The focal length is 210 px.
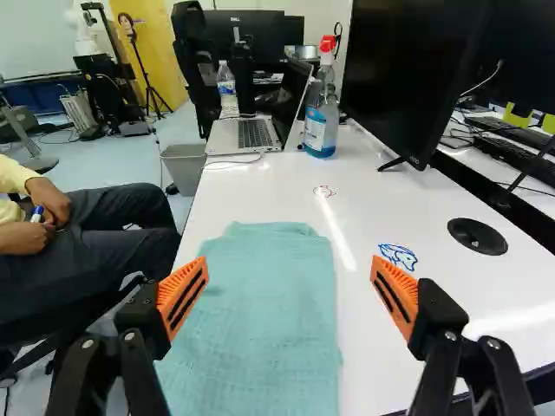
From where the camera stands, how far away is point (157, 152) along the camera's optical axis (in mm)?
2459

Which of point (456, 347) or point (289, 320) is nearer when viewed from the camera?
point (456, 347)

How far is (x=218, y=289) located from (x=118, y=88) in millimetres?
3531

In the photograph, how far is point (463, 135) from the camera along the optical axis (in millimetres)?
689

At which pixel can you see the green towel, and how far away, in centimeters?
[270, 303], 24.9 centimeters

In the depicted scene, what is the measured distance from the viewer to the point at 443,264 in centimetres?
30.9

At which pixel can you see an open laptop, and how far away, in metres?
(244,133), 0.702 metres

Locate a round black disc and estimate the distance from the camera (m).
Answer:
(477, 236), 0.351 m

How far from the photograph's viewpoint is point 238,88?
0.652 m

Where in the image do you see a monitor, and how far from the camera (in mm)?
(408, 79), 451 mm

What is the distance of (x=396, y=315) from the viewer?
0.455 ft

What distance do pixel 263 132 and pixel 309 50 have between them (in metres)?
2.797

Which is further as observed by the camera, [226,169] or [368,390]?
[226,169]

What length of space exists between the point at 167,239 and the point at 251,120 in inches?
20.80

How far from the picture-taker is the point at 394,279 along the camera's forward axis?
0.143 metres

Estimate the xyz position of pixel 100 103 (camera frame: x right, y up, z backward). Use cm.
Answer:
(-237.4, 144.2, -258.6)

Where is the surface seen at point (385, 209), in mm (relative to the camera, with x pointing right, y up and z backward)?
(197, 14, -410)

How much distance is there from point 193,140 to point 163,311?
296.3 centimetres

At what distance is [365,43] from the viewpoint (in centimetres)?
59.3

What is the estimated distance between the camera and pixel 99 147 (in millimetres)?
2591

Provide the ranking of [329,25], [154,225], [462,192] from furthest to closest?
[329,25], [154,225], [462,192]

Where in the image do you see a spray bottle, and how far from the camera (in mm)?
(321, 129), 536 mm
